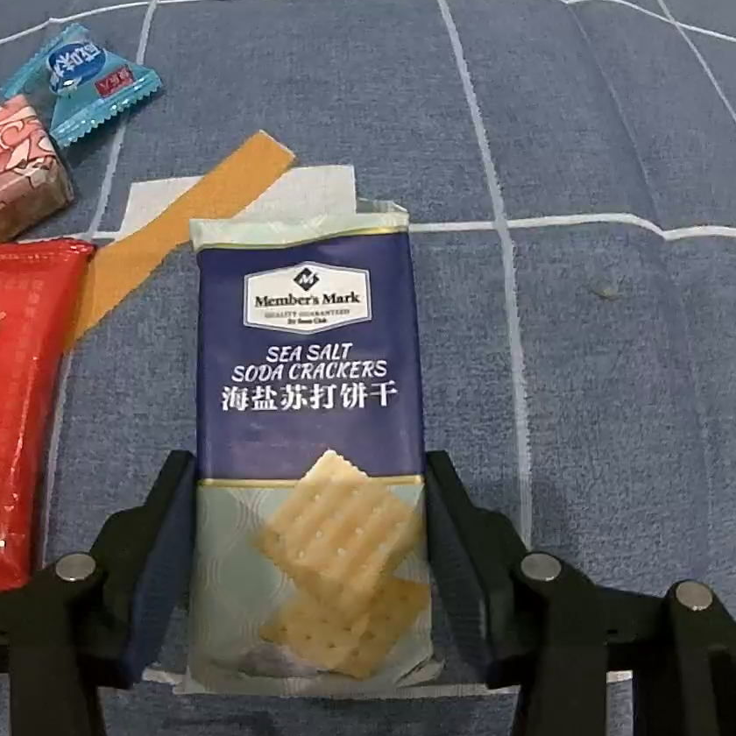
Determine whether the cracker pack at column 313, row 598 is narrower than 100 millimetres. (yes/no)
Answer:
Yes.
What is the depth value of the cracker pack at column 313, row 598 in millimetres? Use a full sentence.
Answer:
Seen from the camera, the cracker pack at column 313, row 598 lies at a depth of 102 millimetres.
